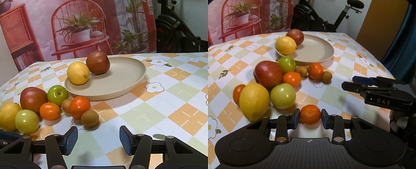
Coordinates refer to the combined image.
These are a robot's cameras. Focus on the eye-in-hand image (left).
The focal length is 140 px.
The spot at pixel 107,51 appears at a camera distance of 109.5 cm.
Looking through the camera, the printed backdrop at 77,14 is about 87.9 cm away.
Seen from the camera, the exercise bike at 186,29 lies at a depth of 95.0 cm.
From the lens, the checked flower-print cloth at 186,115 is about 18.7 cm away.
